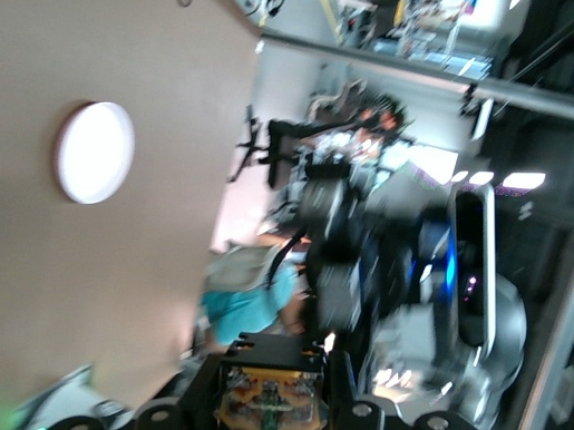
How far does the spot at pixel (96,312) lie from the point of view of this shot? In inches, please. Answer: 37.7
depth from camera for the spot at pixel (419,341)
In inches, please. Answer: 10.8
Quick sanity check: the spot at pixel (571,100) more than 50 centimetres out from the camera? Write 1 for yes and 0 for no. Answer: 1
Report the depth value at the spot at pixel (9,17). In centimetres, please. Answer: 57.0
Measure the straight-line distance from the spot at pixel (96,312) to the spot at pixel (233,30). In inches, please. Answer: 32.4
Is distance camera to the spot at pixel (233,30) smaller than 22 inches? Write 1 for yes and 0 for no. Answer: 0
